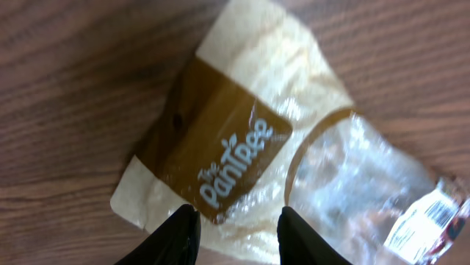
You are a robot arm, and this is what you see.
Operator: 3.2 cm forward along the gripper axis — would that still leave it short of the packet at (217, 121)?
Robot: Yes
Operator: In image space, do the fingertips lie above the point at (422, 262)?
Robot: Yes
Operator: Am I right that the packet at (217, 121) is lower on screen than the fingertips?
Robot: No
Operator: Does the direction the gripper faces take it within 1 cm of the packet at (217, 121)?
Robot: No
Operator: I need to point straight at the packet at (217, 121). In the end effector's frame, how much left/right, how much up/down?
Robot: Left 0.9 cm and up 2.2 cm
